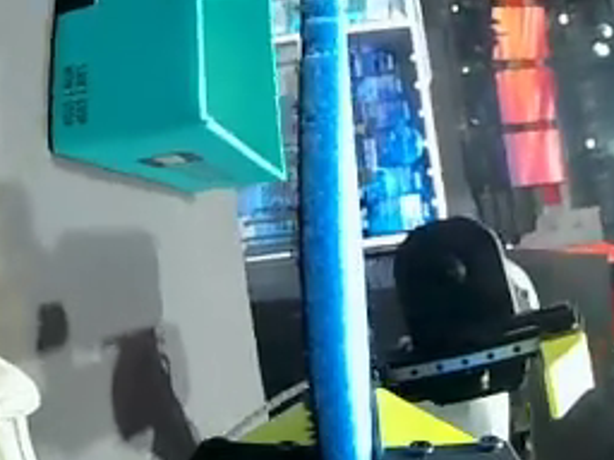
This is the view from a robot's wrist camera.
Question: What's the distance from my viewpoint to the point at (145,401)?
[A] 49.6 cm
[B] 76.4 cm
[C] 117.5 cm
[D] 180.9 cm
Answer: A

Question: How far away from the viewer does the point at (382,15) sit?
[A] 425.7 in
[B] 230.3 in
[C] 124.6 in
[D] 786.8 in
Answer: B

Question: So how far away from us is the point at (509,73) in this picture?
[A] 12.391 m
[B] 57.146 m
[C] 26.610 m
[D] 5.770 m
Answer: D

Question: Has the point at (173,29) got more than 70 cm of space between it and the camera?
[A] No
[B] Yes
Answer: A

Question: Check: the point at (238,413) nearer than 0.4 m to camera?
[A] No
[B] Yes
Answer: A

